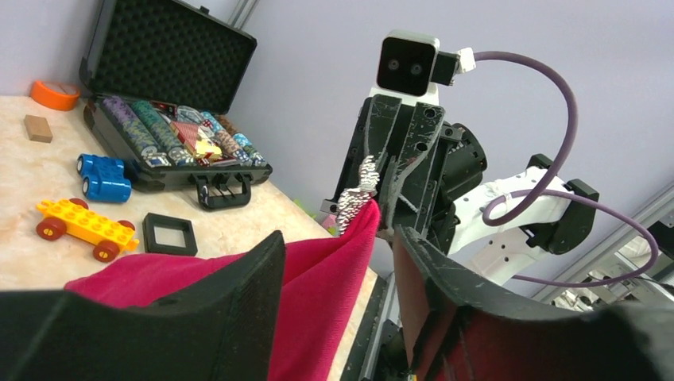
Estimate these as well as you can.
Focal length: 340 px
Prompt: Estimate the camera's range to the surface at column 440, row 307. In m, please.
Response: 0.078

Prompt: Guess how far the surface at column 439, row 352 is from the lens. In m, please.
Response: 0.072

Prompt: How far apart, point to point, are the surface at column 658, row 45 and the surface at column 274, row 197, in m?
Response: 0.863

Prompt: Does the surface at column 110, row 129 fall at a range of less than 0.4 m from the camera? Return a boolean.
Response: false

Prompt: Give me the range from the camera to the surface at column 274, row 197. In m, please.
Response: 0.849

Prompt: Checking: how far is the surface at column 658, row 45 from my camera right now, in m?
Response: 0.668

